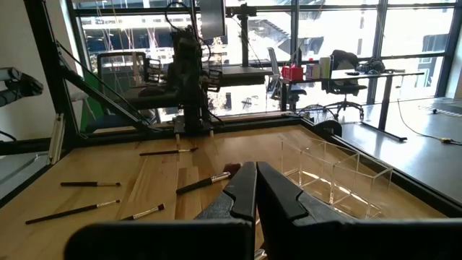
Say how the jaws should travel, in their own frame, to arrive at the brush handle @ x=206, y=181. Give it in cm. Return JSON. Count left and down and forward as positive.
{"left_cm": 7.0, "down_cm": 20.3, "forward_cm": 30.5}
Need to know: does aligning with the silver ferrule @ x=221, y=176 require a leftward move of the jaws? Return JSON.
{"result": true}
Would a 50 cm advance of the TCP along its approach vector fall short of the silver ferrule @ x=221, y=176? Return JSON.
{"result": false}
